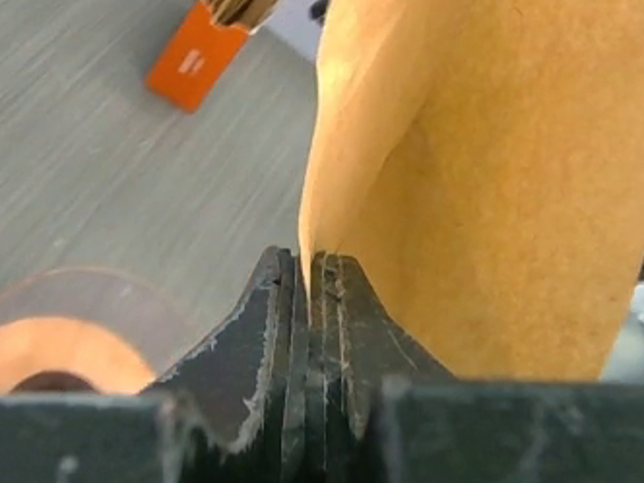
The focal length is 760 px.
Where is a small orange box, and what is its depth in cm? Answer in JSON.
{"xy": [198, 53], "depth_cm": 67.5}
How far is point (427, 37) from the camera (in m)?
0.139
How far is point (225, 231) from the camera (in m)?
0.686
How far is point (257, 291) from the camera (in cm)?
11.3
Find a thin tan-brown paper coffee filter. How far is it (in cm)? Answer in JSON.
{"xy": [516, 33], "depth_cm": 14.0}
